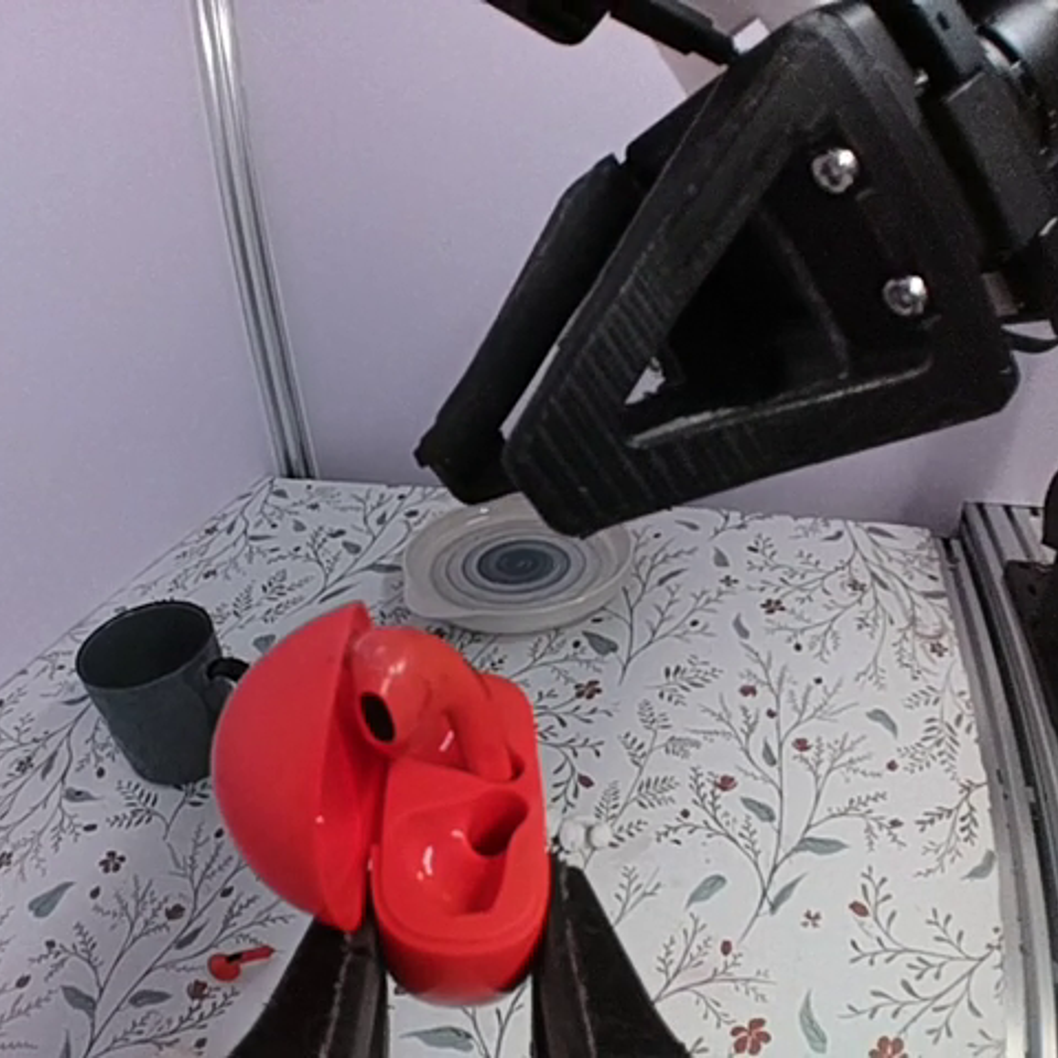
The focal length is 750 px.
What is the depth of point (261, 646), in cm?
56.1
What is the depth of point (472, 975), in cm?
7.1
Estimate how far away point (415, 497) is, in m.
0.760
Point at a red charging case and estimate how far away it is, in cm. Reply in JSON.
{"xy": [327, 816], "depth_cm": 7.4}
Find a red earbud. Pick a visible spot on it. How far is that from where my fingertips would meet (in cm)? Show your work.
Where the fingertips would meet: pixel (458, 900), depth ≈ 9.4 cm
Red earbud: pixel (415, 684), depth ≈ 8.5 cm
Ahead = object depth - fingertip depth = 8.5 - 9.4 = -0.9 cm
Right of the fingertips ≈ -0.5 cm
Down from the fingertips ≈ -3.3 cm
Straight-line distance = sqrt(ahead^2 + right^2 + down^2) = sqrt((-0.9)^2 + (-0.5)^2 + (-3.3)^2) = 3.5 cm
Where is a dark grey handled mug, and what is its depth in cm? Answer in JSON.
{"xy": [150, 704], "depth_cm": 39.3}
